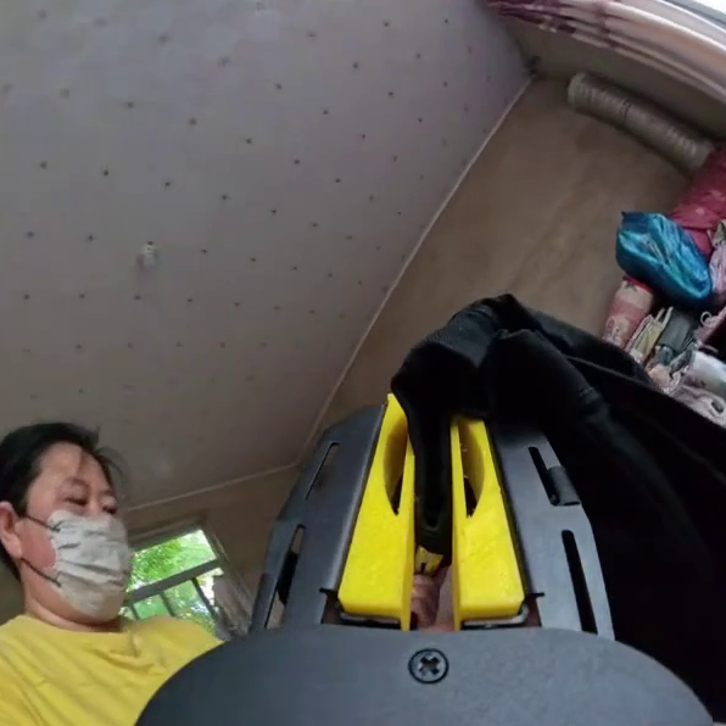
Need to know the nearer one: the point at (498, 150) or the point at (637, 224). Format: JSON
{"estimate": "point at (637, 224)"}
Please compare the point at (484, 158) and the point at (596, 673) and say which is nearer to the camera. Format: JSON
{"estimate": "point at (596, 673)"}
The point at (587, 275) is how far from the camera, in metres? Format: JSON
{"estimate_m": 1.61}
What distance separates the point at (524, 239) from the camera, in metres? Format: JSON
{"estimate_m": 1.90}
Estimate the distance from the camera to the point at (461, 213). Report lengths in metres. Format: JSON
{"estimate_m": 2.26}
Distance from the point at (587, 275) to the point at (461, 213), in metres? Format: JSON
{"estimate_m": 1.02}
